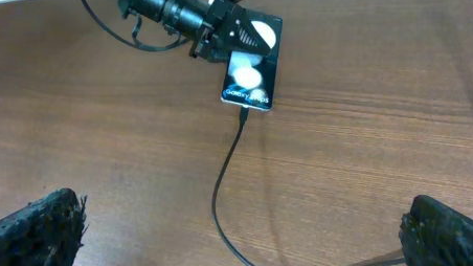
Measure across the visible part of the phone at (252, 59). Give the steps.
Physical size ~ 6.8 cm
Edge pixels: (232, 55), (277, 65)
Size in pixels = sqrt((277 - 232)**2 + (65 - 55)**2) = 46 px
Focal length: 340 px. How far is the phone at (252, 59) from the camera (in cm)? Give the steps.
Distance = focal length * physical size / size in pixels = 340 * 6.8 / 46 = 50.3 cm
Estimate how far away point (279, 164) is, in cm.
42.4
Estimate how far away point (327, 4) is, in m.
0.538
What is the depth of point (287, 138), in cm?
43.9
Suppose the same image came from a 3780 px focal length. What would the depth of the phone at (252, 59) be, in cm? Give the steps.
Distance = focal length * physical size / size in pixels = 3780 * 6.8 / 46 = 558.8 cm
